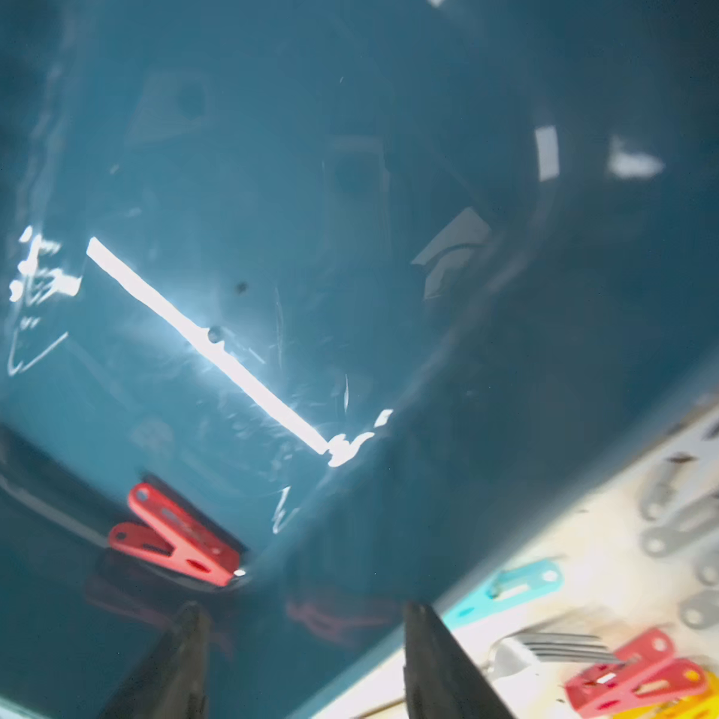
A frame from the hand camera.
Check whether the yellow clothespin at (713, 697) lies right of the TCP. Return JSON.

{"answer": true}

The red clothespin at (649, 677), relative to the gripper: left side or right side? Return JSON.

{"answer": "right"}

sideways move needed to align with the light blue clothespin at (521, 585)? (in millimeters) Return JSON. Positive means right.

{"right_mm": 94}

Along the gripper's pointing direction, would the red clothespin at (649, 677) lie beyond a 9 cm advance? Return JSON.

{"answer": false}

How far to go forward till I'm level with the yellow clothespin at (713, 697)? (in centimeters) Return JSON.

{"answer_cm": 4.2}

